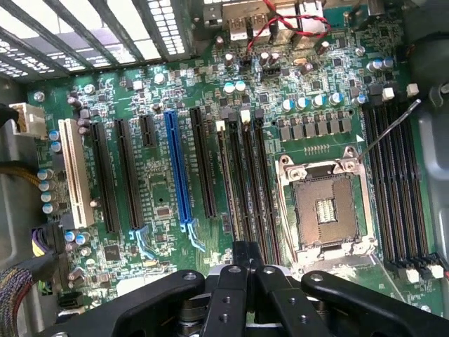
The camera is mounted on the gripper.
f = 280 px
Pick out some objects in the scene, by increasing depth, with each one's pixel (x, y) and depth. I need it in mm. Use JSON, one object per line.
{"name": "bundled cable connector", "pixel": [40, 248], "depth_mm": 191}
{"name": "bundled cable connector", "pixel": [21, 169], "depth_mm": 211}
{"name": "white PCI slot", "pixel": [71, 140], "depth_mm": 214}
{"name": "black RAM slot", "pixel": [122, 128], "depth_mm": 219}
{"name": "black RAM slot", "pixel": [148, 130], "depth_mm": 220}
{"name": "black RAM slot", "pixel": [258, 123], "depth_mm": 221}
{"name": "black RAM slot", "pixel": [105, 182], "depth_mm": 222}
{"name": "blue PCI slot", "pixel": [173, 135], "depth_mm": 223}
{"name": "black RAM slot", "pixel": [206, 182], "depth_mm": 223}
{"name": "black RAM slot", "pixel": [251, 168], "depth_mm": 227}
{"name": "black RAM slot", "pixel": [240, 184], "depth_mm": 228}
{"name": "black RAM slot", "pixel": [233, 223], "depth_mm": 229}
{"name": "black RAM slot", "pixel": [389, 162], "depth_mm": 230}
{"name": "black RAM slot", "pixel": [389, 248], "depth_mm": 230}
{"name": "green computer motherboard", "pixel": [185, 160], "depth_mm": 231}
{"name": "black RAM slot", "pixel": [416, 217], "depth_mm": 231}
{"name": "black RAM slot", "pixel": [404, 183], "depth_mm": 232}

